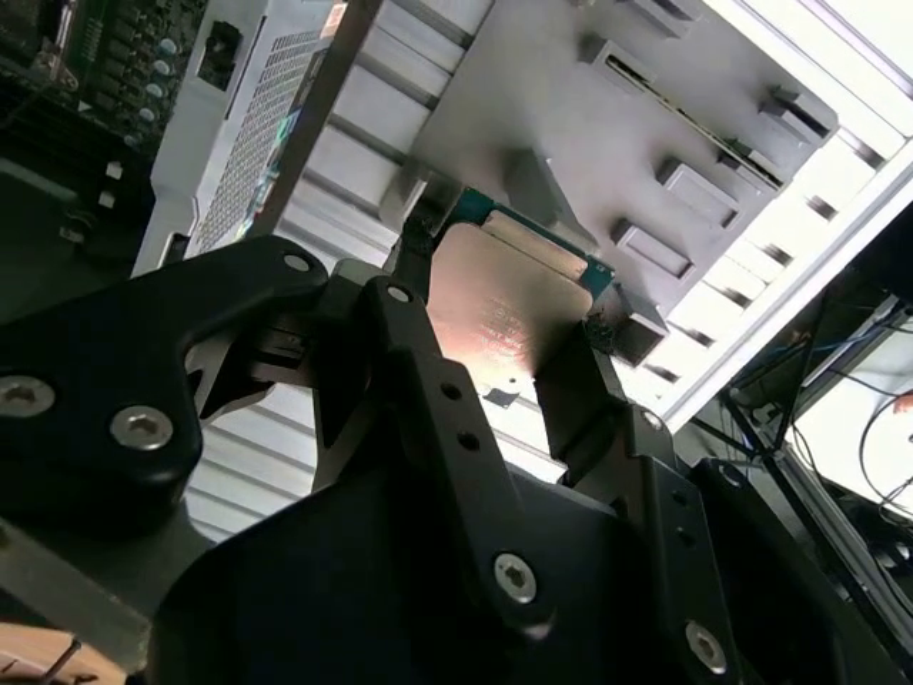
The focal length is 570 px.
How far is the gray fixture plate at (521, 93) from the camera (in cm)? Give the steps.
Real span ~ 21.3 cm
Opposite edges: (481, 31), (760, 209)
Span in pixels = sqrt((760 - 481)**2 + (209 - 31)**2) = 331 px
Depth = focal length * real span / span in pixels = 570 * 21.3 / 331 = 36.7 cm
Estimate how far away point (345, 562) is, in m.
0.063
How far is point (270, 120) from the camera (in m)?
0.264
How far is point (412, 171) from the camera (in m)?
0.361
